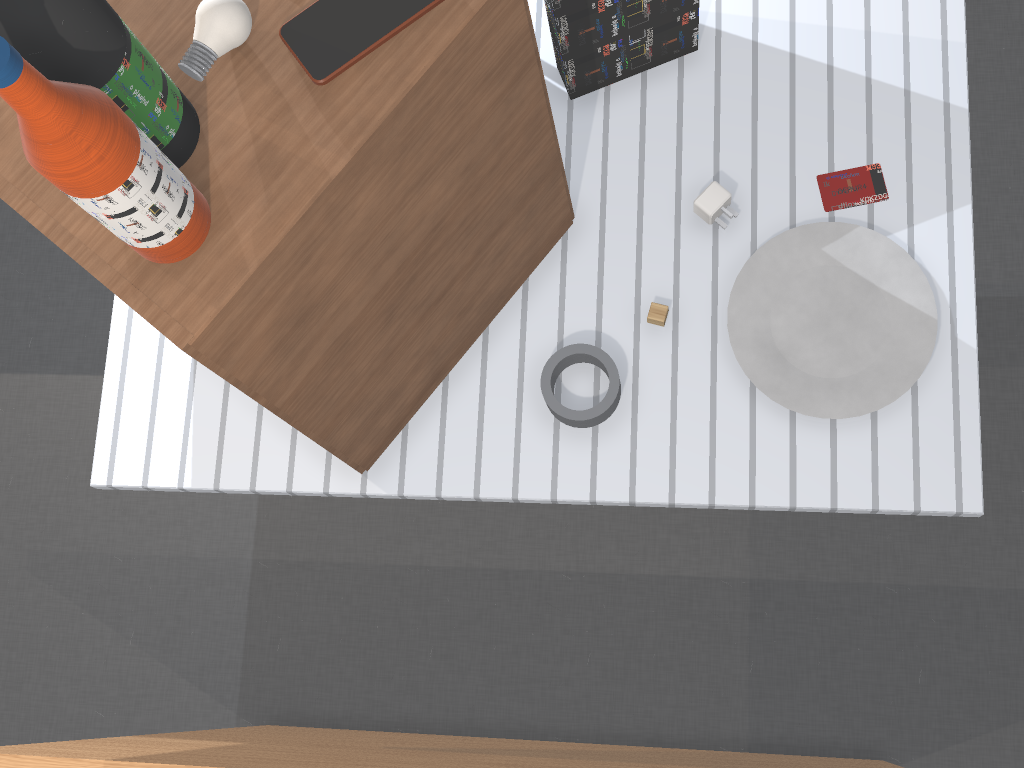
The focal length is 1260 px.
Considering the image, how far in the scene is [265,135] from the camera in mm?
1114

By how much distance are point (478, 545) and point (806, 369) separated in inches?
42.91

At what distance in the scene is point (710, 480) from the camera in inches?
64.03

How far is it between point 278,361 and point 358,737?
3.843 feet

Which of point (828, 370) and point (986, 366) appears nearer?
point (828, 370)

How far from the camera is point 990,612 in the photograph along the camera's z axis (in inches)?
95.05

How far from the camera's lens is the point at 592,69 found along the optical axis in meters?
1.715

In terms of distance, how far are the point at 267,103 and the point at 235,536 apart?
1.661 m

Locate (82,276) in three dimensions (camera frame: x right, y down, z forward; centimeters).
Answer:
(-96.1, -24.0, 282.7)

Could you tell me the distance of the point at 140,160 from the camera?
958mm

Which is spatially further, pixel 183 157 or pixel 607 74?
pixel 607 74

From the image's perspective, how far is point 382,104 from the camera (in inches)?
43.56

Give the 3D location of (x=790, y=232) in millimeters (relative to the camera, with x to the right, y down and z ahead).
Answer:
(369, -201, 1674)

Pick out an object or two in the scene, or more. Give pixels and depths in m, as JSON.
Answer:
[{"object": "bulb", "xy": [215, 34], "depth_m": 1.099}, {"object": "charger", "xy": [714, 204], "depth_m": 1.673}]

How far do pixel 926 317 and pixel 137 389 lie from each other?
1.066 metres

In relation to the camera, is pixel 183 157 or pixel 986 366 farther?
pixel 986 366

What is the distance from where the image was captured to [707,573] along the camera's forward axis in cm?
249.9

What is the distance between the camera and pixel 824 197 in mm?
1695
